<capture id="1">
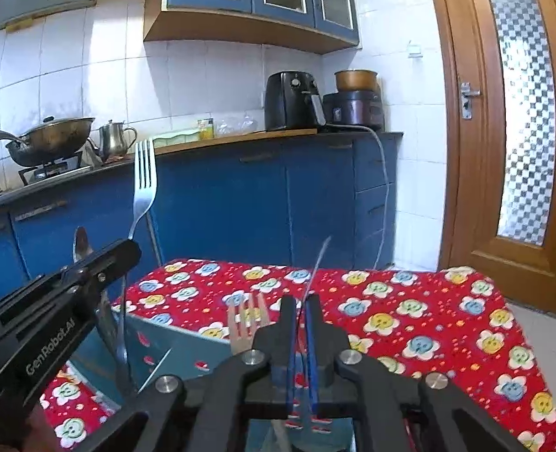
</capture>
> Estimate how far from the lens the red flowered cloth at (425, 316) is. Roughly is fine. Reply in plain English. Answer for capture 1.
29 cm or so.
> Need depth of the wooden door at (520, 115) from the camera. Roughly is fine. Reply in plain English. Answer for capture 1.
It's roughly 81 cm from the lens.
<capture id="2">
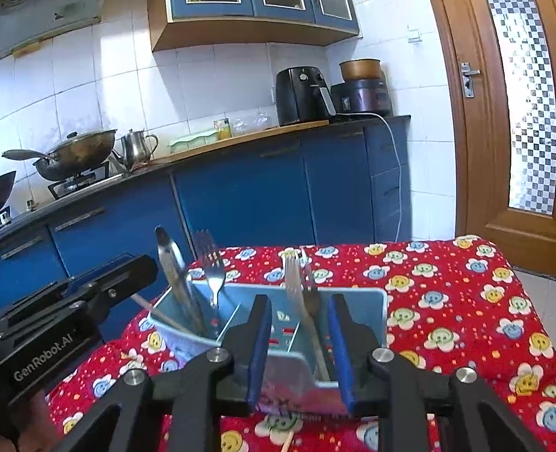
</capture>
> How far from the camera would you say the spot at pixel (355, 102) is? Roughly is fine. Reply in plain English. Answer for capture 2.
Maybe 130 cm.
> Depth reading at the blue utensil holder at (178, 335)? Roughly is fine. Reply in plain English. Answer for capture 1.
Its depth is about 16 cm.
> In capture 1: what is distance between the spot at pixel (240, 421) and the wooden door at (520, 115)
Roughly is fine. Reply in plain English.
I'd say 141 cm.
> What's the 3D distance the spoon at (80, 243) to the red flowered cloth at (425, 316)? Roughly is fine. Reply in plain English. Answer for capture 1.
It comes to 36 cm.
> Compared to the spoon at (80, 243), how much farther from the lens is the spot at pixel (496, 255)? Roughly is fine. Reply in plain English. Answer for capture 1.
89 cm, approximately.
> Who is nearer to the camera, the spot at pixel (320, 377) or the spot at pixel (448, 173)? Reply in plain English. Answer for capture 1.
The spot at pixel (320, 377) is the nearer one.
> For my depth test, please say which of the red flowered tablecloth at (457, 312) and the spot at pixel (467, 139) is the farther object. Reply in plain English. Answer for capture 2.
The spot at pixel (467, 139) is farther.
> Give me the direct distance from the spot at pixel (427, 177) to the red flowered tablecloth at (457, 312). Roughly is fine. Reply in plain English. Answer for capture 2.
Roughly 133 cm.
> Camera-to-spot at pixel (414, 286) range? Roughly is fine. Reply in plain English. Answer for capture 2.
I'd estimate 34 cm.
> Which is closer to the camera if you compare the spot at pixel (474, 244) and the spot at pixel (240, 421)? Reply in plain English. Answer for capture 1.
The spot at pixel (240, 421) is closer to the camera.
